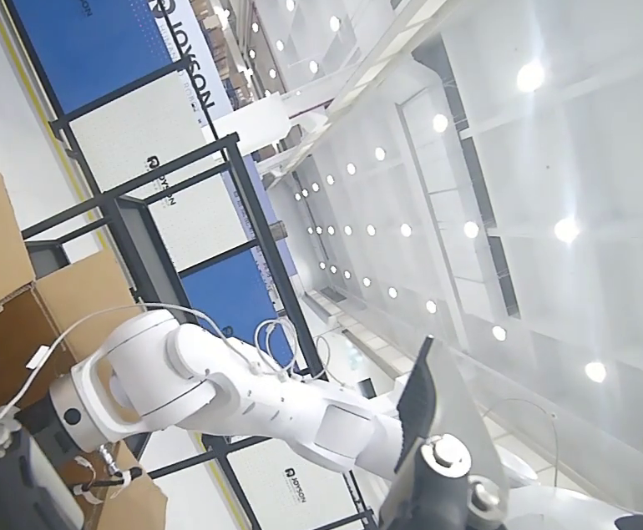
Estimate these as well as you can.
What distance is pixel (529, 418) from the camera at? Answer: Relative to the camera, pixel (529, 418) sits at a depth of 509.5 cm.
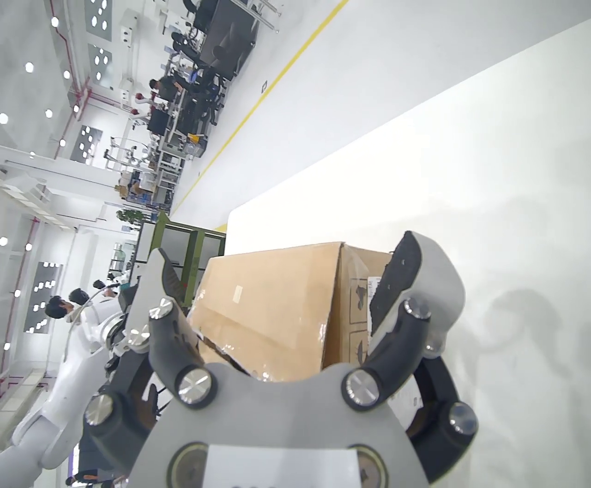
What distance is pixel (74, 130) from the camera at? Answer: Relative to the camera, pixel (74, 130) sits at a depth of 471.8 cm.
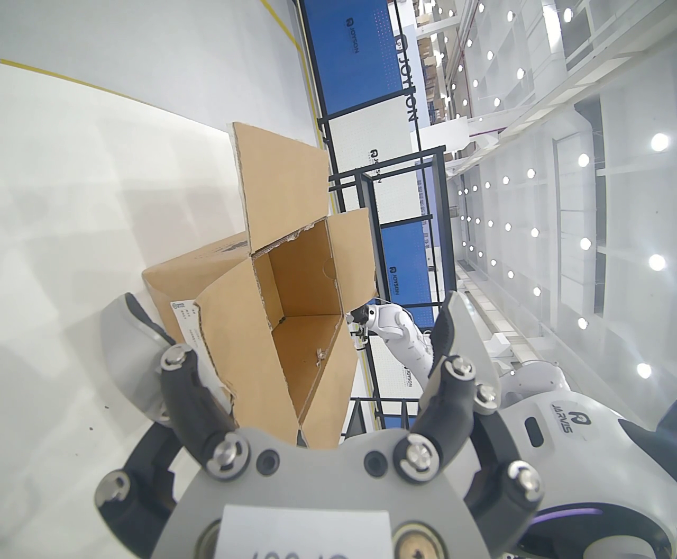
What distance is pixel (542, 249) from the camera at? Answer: Relative to the camera, pixel (542, 249) sits at a depth of 447.4 cm.
